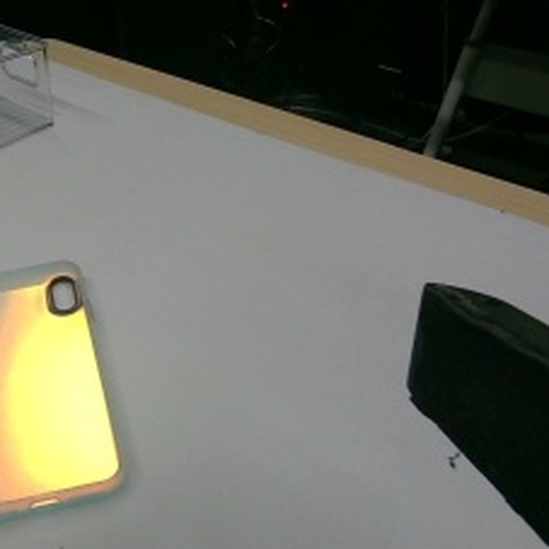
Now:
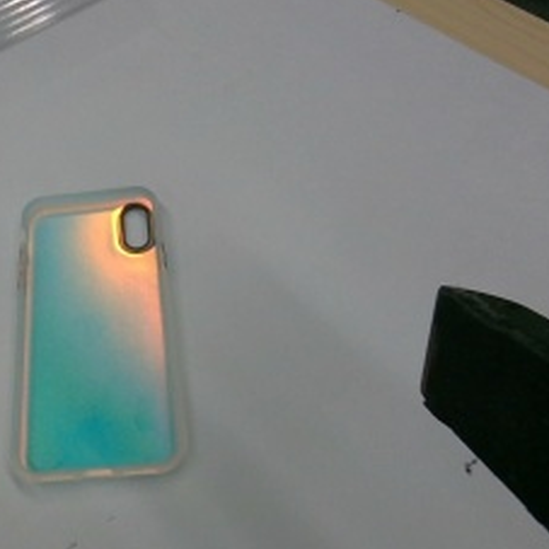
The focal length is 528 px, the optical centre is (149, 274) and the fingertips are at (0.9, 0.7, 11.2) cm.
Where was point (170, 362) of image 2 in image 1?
[107, 395]
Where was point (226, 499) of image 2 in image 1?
[174, 508]
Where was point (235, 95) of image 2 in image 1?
[140, 197]
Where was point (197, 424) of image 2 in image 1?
[138, 449]
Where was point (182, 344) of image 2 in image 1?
[116, 385]
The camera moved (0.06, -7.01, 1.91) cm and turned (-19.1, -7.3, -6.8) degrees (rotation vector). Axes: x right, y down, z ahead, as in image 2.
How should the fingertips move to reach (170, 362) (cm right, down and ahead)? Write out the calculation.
Match in image 1: (107, 395)
Lens distortion: small
Without the rotation = (107, 395) rotated by (19.1, 7.3, 6.8) degrees = (172, 215)
Shift in y = 215 − 362 = -147 px
Pixels from centre = 215 − 274 = -59 px
Depth = (focal length × move down − pixels from centre × move ahead) ÷ shift = (528 × (-7.01) − (-59) × 1.91) ÷ (-147) = (-3701.28 − (-112.69)) ÷ (-147) = -3588.59 ÷ (-147) = 24.4 cm
Right of the camera = (x − centre x) × depth ÷ focal length = (170 − 149) × 24.4 ÷ 528 = 1.0 cm
Down from the camera = (y − centre y) × depth ÷ focal length = (362 − 274) × 24.4 ÷ 528 = 4.1 cm
From the fingertips = (right, down, depth) − fingertips = (1.0, 4.1, 24.4) − (0.9, 0.7, 11.2) = (0.1, 3.4, 13.2) cm
Between the fingers? no
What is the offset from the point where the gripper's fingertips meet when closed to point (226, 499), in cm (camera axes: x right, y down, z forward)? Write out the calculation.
Match in image 1: (174, 508)
Lens distortion: small
Without the rotation = (174, 508) rotated by (19.1, 7.3, 6.8) degrees = (222, 325)
Shift in y = 325 − 499 = -174 px
Pixels from centre = 325 − 274 = 51 px
Depth = (focal length × move down − pixels from centre × move ahead) ÷ shift = (528 × (-7.01) − 51 × 1.91) ÷ (-174) = (-3701.28 − 97.41) ÷ (-174) = -3798.69 ÷ (-174) = 21.8 cm
Right of the camera = (x − centre x) × depth ÷ focal length = (226 − 149) × 21.8 ÷ 528 = 3.2 cm
Down from the camera = (y − centre y) × depth ÷ focal length = (499 − 274) × 21.8 ÷ 528 = 9.3 cm
From the fingertips = (right, down, depth) − fingertips = (3.2, 9.3, 21.8) − (0.9, 0.7, 11.2) = (2.3, 8.6, 10.6) cm
Between the fingers? no
